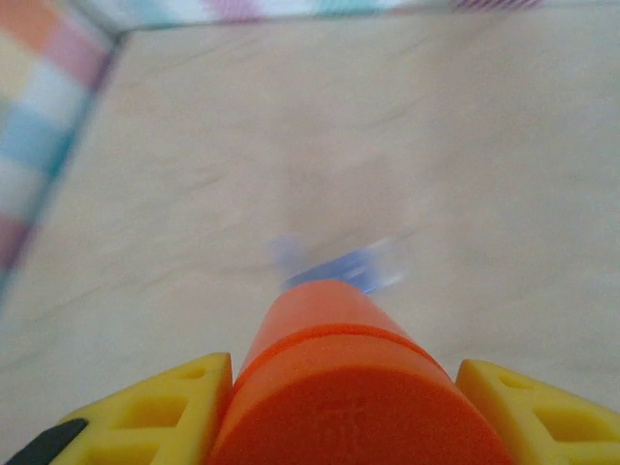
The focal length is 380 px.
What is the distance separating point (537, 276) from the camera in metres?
0.308

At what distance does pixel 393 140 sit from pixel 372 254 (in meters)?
0.123

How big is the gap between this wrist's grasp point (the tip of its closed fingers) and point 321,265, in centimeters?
27.0

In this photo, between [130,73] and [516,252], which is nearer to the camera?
[516,252]

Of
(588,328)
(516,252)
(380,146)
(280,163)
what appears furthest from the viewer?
(280,163)

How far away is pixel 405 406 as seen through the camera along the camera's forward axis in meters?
0.064

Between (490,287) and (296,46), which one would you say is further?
(296,46)

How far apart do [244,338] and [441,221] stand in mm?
228

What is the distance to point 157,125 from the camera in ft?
1.826

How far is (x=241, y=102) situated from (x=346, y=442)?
0.495 m

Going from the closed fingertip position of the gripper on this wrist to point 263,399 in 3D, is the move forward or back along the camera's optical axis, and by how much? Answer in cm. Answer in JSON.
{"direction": "back", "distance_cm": 3.3}

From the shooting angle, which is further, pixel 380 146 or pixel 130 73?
pixel 130 73

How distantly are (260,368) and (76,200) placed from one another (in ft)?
2.015

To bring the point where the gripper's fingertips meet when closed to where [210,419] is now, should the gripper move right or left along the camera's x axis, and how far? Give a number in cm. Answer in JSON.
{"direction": "left", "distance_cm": 1.8}

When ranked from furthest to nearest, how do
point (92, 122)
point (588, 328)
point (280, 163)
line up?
point (92, 122) → point (280, 163) → point (588, 328)

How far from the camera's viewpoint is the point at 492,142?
1.167ft

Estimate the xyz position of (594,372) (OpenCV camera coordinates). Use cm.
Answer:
(21.1, 10.1, 27.6)

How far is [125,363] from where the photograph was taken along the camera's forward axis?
0.446 m

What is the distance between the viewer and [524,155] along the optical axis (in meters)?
0.341

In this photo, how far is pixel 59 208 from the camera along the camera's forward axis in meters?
0.587

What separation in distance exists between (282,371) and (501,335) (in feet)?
0.961

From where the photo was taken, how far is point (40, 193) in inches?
26.16

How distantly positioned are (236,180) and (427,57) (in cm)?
25.6

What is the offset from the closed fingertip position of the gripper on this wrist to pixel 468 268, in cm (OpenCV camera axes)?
(14.1, -0.5, 23.8)

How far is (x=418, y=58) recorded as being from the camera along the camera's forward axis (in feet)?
1.363

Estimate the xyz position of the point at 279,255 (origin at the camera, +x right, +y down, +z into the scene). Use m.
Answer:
(-0.028, 0.023, 0.409)

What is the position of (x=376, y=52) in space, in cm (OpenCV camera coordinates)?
(8.2, -21.1, 44.1)
